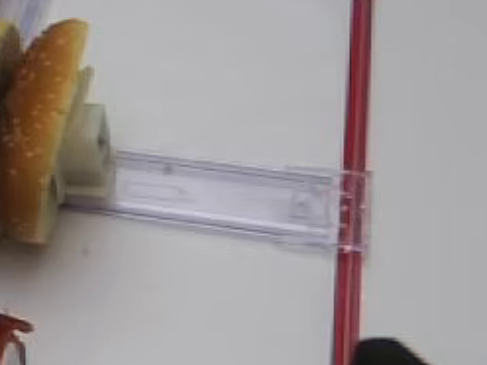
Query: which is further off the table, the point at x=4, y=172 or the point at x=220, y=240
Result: the point at x=4, y=172
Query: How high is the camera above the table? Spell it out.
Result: thirty-four centimetres
